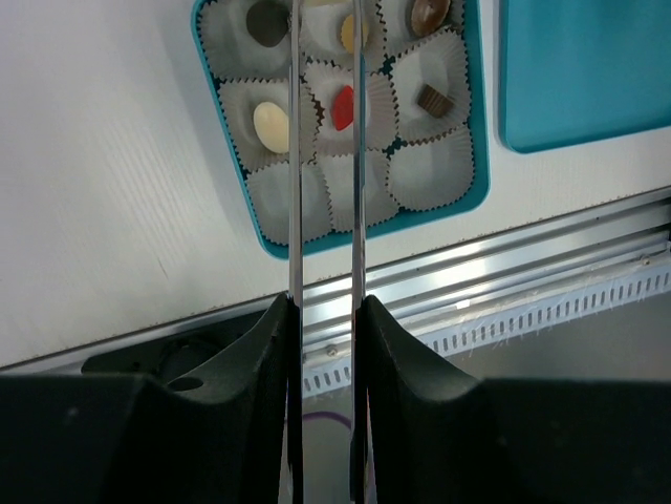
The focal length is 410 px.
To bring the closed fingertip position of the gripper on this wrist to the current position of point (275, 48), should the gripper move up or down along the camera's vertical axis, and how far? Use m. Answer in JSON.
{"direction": "up", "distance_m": 0.161}

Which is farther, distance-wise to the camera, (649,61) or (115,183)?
(649,61)

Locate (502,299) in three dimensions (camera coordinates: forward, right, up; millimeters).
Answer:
(434, 176, -48)

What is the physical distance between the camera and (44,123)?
0.981 ft

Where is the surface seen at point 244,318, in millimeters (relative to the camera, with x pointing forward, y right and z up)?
(392, -87, -61)

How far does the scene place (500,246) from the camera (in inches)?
16.05

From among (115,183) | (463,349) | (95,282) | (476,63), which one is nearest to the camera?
(476,63)

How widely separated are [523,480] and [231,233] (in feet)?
1.13

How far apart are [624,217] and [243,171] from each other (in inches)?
15.07

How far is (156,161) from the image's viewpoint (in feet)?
1.06

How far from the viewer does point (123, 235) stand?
34.2 centimetres

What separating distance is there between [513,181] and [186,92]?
0.957 feet

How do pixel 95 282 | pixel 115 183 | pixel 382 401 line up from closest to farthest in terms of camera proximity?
1. pixel 382 401
2. pixel 115 183
3. pixel 95 282

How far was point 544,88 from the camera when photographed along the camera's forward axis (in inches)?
13.78

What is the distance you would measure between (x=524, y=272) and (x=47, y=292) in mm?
450

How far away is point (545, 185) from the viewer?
0.39 m

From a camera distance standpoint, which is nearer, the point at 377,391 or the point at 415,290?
the point at 377,391

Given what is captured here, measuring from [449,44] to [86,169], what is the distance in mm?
292

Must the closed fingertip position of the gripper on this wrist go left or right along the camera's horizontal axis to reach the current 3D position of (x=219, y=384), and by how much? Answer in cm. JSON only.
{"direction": "left", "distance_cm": 1.7}

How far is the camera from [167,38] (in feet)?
0.95

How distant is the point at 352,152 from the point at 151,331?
0.810 ft

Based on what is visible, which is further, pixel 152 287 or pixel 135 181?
pixel 152 287

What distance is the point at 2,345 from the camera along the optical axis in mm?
364

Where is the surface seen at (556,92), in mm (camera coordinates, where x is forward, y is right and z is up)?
(353, 190, 140)

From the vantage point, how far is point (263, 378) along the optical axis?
0.08 meters

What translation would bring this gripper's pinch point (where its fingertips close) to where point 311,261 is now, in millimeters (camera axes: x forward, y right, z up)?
(232, -19, 11)

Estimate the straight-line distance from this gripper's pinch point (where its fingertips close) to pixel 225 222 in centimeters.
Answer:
22.7
